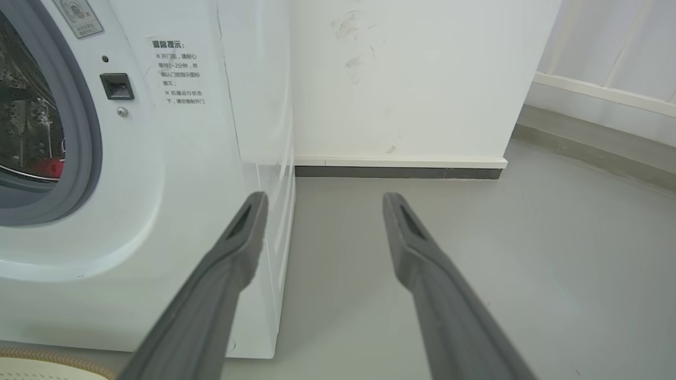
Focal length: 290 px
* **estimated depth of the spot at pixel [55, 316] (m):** 0.409
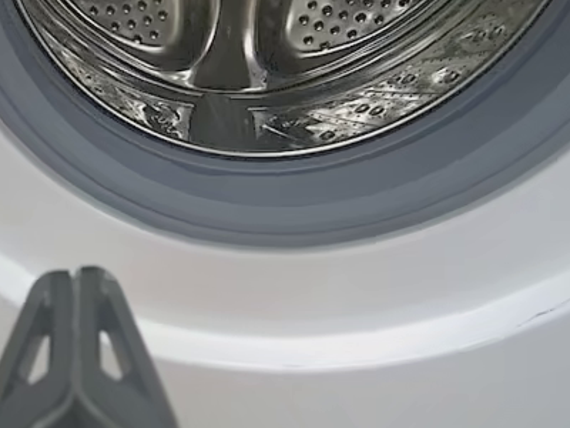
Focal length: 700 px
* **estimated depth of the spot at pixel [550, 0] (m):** 0.408
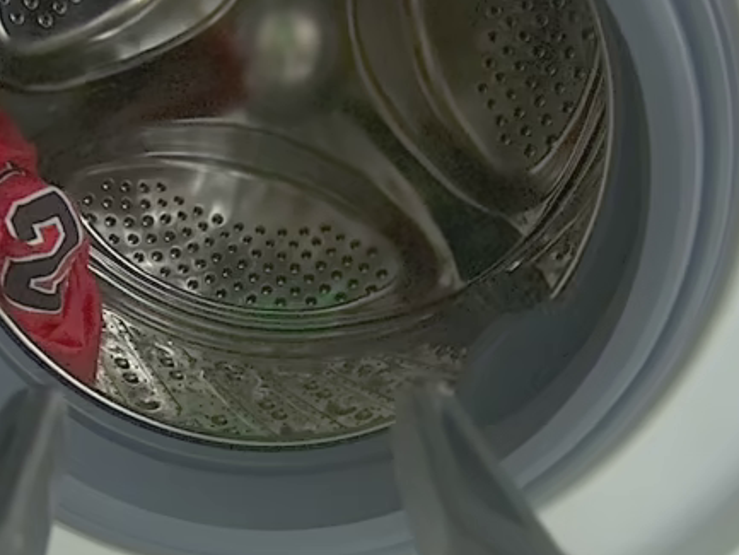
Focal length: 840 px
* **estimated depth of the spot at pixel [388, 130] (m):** 0.709
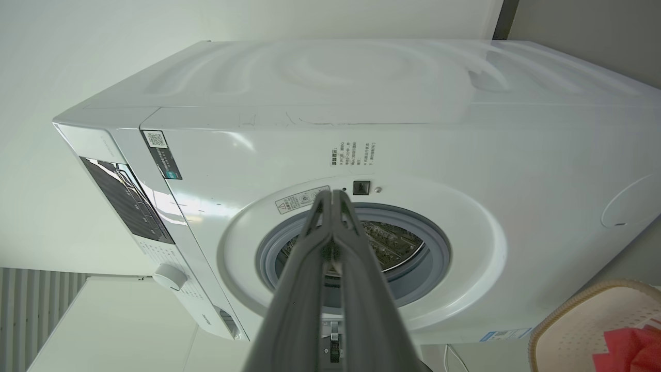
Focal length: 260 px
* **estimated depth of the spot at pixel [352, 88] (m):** 0.348
